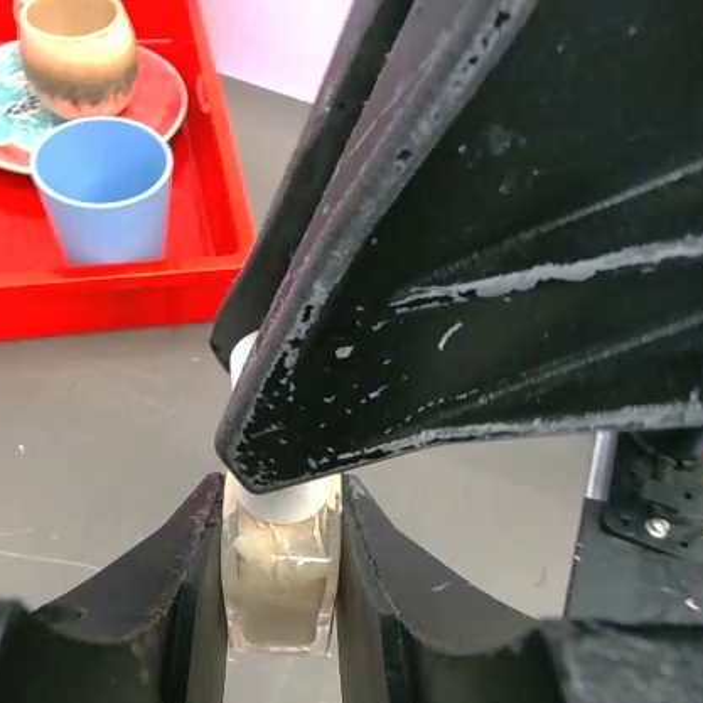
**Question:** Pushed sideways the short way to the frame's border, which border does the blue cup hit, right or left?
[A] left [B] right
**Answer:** A

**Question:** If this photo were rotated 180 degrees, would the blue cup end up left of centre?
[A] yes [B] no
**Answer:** B

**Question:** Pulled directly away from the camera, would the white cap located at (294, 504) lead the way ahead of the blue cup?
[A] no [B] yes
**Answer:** A

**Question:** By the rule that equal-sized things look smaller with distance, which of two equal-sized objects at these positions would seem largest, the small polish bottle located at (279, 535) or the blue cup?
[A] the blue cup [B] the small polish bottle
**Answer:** B

